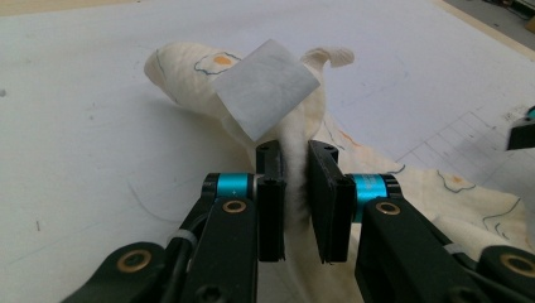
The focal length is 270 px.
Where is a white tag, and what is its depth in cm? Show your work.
Location: (266, 85)
Edge pixels: (231, 113), (296, 59)
Apparent span = √((296 − 231)² + (113 − 59)²) = 85 px
True span ≈ 3.3 cm
Distance = focal length × true span ÷ apparent span = 270 × 3.3 ÷ 85 = 10.5 cm
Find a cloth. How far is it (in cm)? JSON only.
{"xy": [476, 213], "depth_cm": 17.8}
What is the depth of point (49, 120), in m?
0.167
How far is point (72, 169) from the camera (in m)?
0.150
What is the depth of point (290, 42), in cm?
27.1
